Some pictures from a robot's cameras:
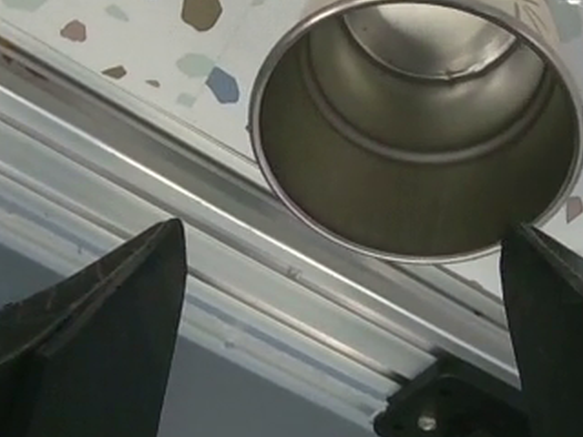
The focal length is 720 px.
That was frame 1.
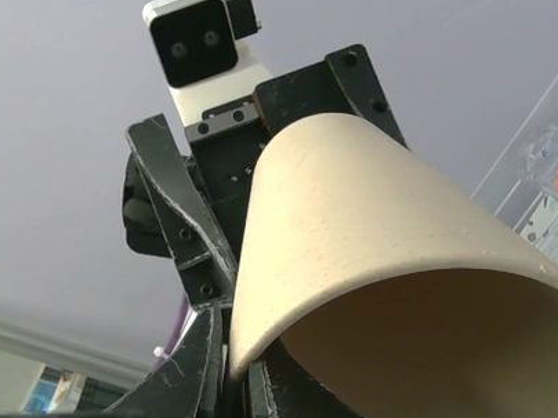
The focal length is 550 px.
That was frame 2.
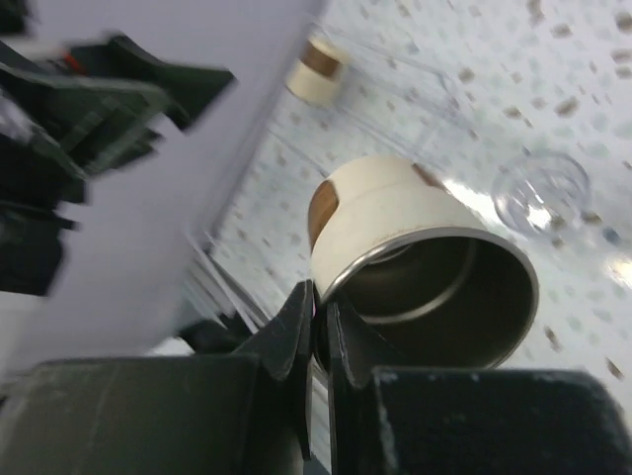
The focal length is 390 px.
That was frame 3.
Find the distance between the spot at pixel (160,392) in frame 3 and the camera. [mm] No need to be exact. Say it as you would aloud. thirty-two millimetres
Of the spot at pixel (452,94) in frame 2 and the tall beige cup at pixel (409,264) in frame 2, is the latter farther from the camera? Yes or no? no
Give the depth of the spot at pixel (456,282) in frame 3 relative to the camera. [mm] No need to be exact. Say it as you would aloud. one hundred seventy-five millimetres
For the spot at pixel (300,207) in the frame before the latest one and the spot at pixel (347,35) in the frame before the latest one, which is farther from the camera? the spot at pixel (347,35) in the frame before the latest one
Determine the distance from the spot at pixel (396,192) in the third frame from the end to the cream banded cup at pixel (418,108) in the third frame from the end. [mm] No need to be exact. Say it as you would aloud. thirty-seven millimetres
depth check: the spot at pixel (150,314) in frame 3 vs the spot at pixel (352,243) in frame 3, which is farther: the spot at pixel (150,314) in frame 3
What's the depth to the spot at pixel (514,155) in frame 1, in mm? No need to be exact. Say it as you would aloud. one hundred ninety-two millimetres
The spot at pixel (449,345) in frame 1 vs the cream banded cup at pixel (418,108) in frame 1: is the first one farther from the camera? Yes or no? yes
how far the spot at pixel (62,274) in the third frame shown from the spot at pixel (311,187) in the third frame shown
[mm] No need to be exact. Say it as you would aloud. four hundred fifty-nine millimetres
